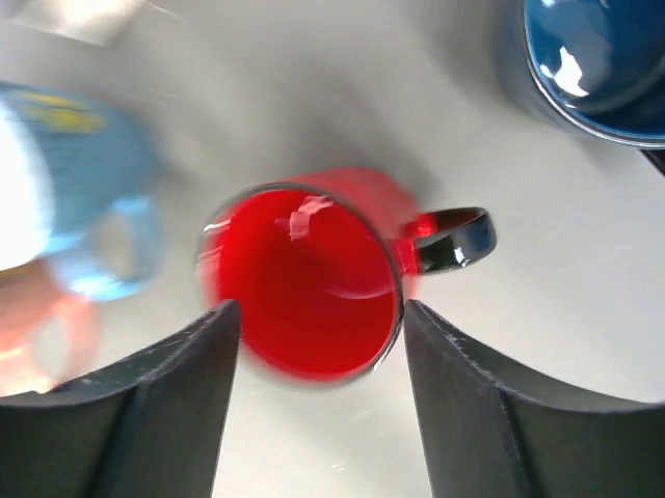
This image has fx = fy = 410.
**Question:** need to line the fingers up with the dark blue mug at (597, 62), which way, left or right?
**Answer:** right

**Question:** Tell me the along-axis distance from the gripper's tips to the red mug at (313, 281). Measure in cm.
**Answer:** 5.4 cm

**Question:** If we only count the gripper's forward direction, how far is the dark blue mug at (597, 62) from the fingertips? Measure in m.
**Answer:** 0.114 m

